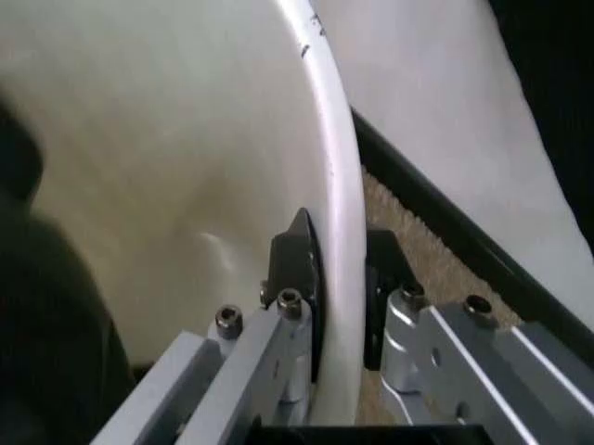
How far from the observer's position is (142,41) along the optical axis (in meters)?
0.147

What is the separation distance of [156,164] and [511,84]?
0.244 metres

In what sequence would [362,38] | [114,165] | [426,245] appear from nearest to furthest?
1. [114,165]
2. [362,38]
3. [426,245]

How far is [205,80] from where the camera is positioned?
151mm

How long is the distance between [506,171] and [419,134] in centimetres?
7.7

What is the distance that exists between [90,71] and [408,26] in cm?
21.6

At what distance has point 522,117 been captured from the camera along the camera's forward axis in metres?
0.218

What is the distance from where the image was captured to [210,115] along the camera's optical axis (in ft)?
0.534

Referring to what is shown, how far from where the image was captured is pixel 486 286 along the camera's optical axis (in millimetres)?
352

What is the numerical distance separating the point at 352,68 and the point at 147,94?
0.204 m

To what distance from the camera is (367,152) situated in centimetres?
36.4

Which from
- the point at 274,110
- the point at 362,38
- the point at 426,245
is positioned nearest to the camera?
the point at 274,110

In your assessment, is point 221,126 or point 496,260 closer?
point 221,126

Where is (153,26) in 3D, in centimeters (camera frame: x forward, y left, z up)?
(14.3, 6.7, 7.1)

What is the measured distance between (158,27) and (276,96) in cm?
6.5

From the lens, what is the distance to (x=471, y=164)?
27.0 cm

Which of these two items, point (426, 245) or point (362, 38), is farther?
point (426, 245)

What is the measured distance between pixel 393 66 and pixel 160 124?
19.7 cm

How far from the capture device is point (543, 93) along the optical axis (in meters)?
0.156

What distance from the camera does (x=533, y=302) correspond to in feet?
1.045

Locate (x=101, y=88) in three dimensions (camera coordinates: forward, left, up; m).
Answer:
(0.160, 0.102, 0.055)

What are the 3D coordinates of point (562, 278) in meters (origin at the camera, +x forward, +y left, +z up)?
(0.277, -0.249, -0.037)

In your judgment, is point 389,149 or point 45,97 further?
point 389,149
